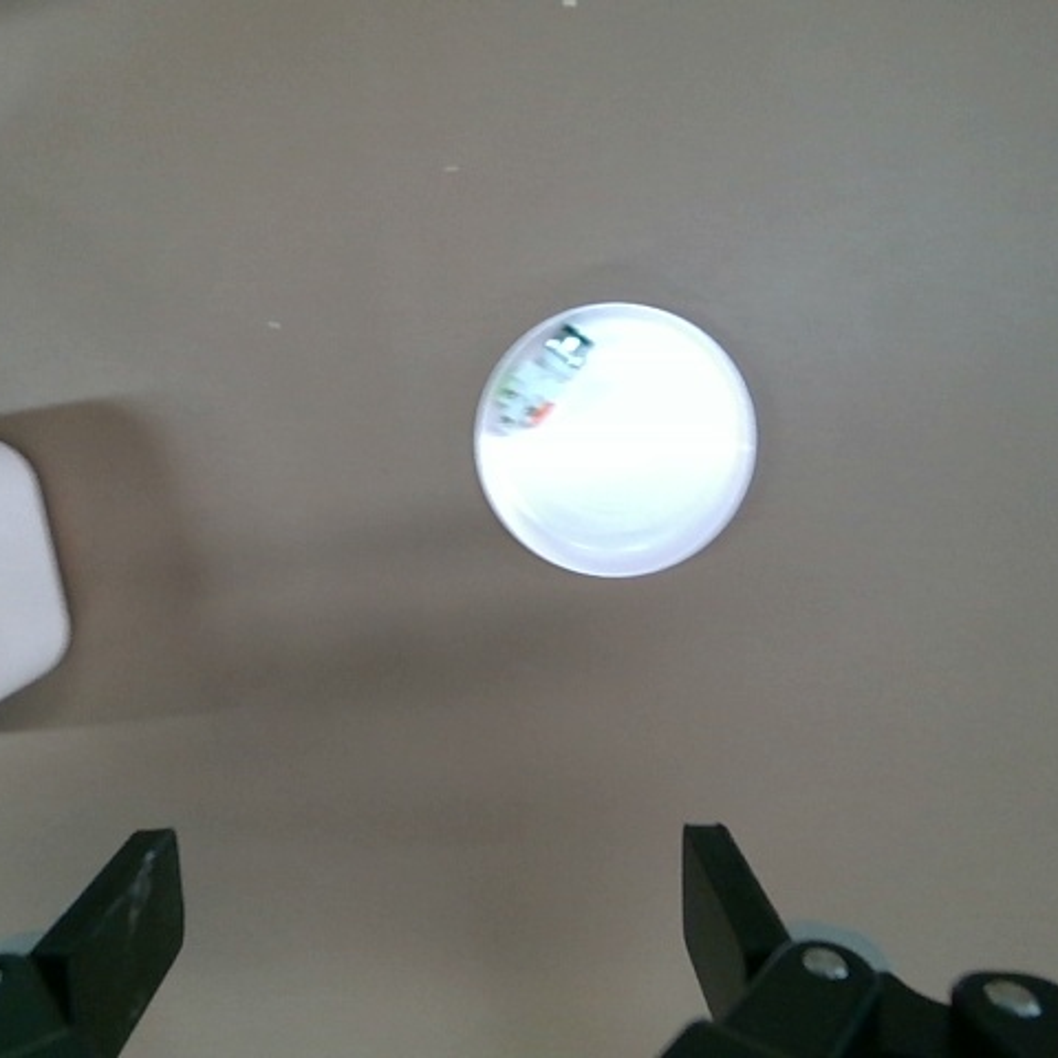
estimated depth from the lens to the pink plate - 23.2 in.
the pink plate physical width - 7.5 in.
